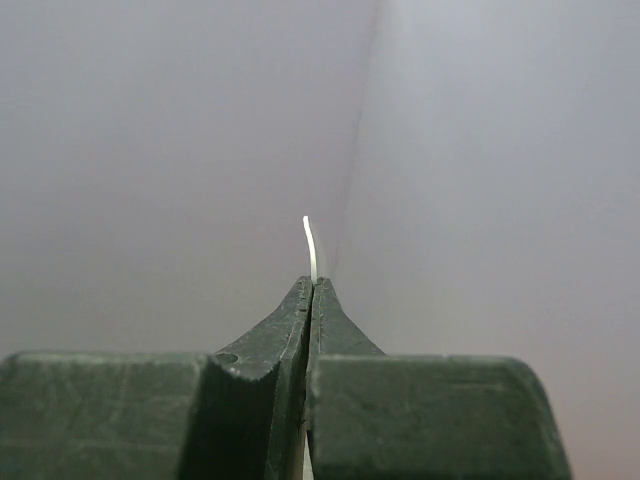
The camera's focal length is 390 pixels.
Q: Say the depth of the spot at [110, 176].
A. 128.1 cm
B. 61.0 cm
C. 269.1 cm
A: B
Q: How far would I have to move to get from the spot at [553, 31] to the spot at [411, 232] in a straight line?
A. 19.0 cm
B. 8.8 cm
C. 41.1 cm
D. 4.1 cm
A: C
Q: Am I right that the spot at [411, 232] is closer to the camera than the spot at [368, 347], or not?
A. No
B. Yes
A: A
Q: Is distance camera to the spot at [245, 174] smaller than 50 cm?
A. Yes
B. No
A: B
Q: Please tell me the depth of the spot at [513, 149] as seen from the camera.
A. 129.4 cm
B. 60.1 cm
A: B
